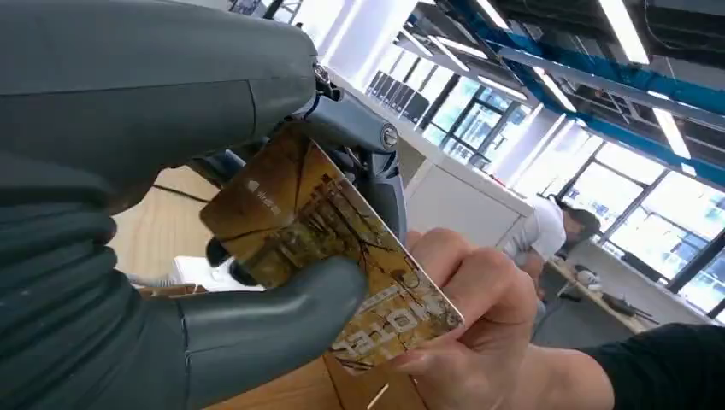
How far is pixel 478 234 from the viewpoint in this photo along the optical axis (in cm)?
47.7

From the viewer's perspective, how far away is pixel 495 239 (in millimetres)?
498

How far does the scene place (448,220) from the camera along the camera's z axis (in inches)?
17.34

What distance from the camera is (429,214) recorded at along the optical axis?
42.2 cm

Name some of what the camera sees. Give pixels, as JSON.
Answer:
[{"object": "card", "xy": [317, 224]}]
